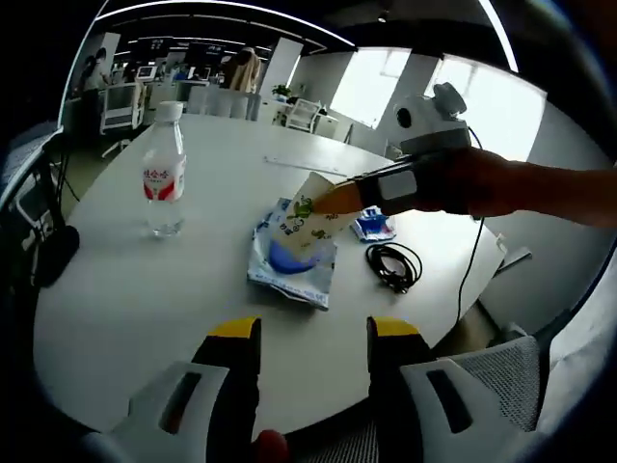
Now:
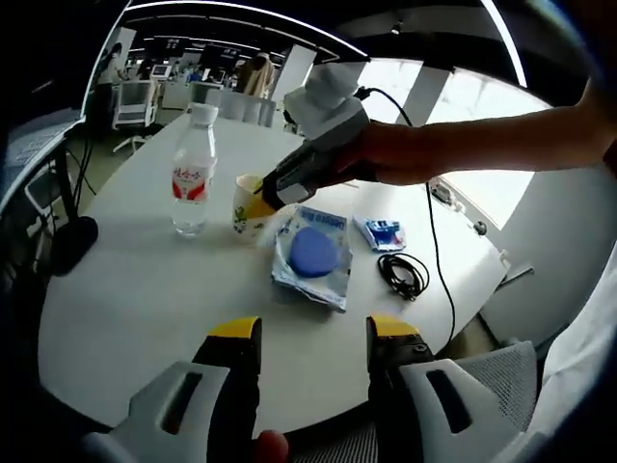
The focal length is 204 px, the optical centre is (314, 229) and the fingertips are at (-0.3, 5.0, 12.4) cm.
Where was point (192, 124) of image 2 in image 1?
[158, 122]
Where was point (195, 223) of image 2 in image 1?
[171, 223]
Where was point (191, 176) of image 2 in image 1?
[159, 175]
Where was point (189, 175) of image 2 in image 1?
[157, 174]
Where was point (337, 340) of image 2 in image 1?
[321, 340]
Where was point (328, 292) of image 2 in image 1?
[309, 289]
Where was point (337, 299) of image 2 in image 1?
[319, 296]
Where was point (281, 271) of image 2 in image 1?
[259, 268]
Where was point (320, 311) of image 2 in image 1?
[302, 309]
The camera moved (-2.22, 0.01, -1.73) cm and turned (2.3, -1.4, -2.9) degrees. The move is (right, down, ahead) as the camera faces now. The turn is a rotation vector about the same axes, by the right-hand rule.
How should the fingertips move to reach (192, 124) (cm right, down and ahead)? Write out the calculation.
In image 1: (158, 122)
Lens distortion: too large to triangulate
Estimated depth ≈ 17.1 cm
Right of the camera ≈ -13.3 cm
Down from the camera ≈ -11.4 cm
From the fingertips = (right, down, depth) - fingertips = (-13.3, -11.4, 17.1) - (-0.3, 5.0, 12.4) = (-13.0, -16.4, 4.7) cm
Would the fingertips close on that exact spot? no
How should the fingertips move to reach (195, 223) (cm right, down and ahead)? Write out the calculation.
In image 1: (171, 223)
Lens distortion: too large to triangulate
Estimated depth ≈ 24.1 cm
Right of the camera ≈ -16.1 cm
Down from the camera ≈ -0.9 cm
From the fingertips = (right, down, depth) - fingertips = (-16.1, -0.9, 24.1) - (-0.3, 5.0, 12.4) = (-15.8, -5.9, 11.7) cm
Would the fingertips close on that exact spot? no
